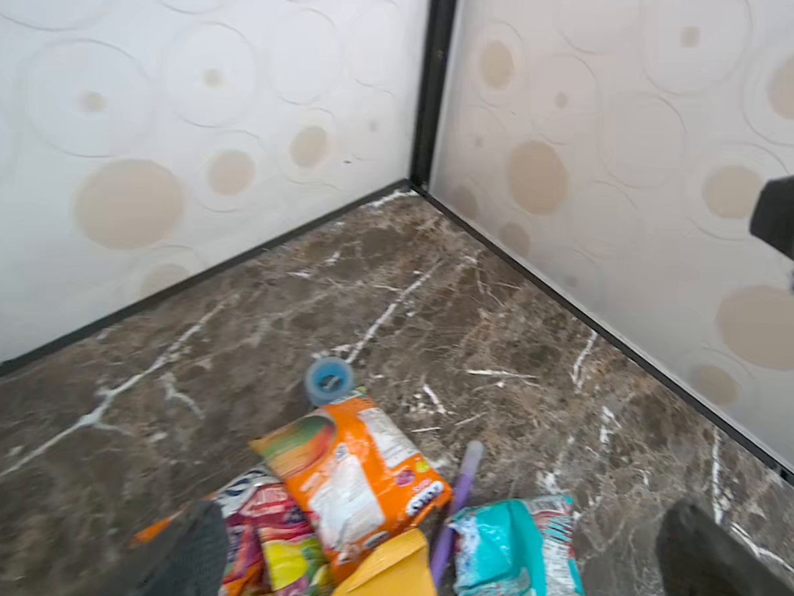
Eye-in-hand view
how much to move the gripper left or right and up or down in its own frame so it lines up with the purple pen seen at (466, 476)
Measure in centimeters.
right 2.8 cm; down 26.6 cm

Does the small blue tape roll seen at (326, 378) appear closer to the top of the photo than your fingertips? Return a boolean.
true

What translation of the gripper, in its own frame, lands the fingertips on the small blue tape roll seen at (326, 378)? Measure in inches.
left 4.7 in; down 8.7 in; forward 12.7 in

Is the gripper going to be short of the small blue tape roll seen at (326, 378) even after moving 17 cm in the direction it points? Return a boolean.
true

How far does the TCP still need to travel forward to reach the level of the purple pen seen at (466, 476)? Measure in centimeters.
around 24.0 cm

